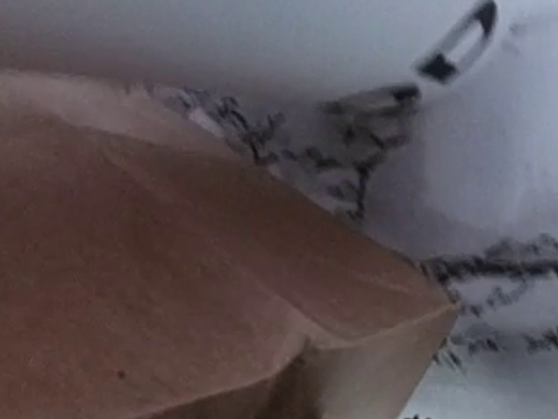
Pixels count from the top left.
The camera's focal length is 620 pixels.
(1) Estimate the camera's range to point column 524, row 68. Report lengths in cm.
Solution: 11.7
(2) Let me know the depth of point column 508, row 172. Report lengths in cm.
Solution: 11.9
(3) Estimate the camera's range to point column 462, row 9. Report lengths in cm.
Solution: 9.5
(4) Give me the range from the camera to point column 480, row 192. Report lengths in cm.
Solution: 12.2
